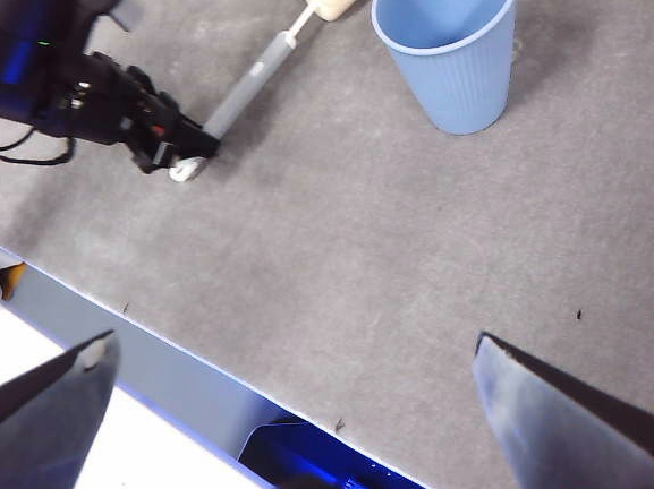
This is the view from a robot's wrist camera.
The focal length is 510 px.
> Work out how far left or right the brush at column 252, row 83 is from the claw. Roughly is fine.
Roughly 4 centimetres to the left for the brush at column 252, row 83.
> Compute the depth of the brush at column 252, row 83 in camera coordinates. Roughly is fine.
The brush at column 252, row 83 sits about 47 centimetres away.
